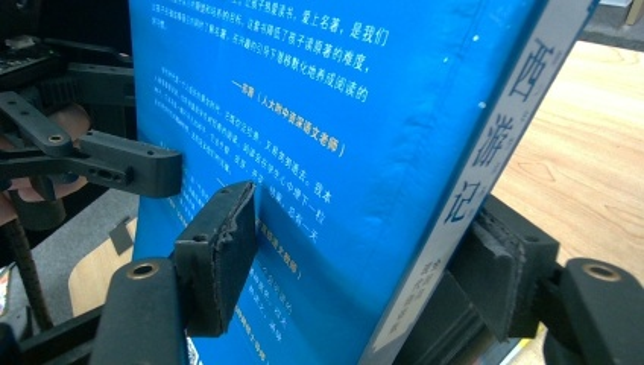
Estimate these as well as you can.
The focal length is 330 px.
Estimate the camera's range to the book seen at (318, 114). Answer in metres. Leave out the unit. 0.072
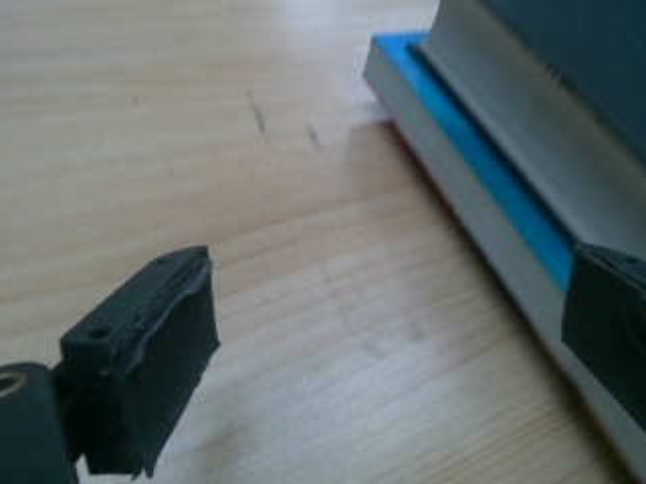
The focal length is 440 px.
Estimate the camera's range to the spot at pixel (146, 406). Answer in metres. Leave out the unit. 0.067
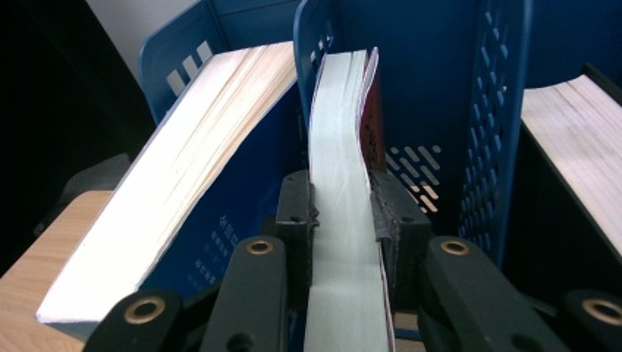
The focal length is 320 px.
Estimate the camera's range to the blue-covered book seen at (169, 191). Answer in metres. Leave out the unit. 0.113
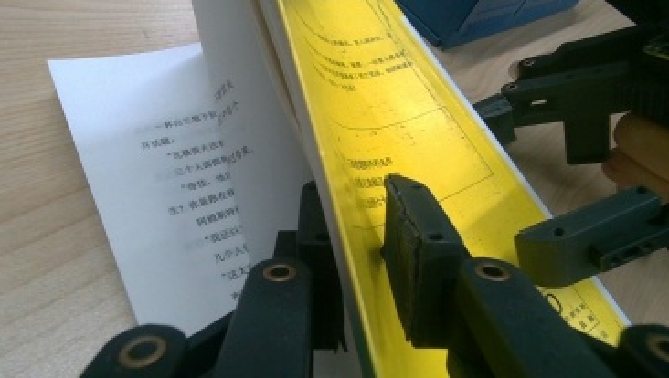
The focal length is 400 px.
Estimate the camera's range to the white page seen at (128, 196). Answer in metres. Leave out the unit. 0.133
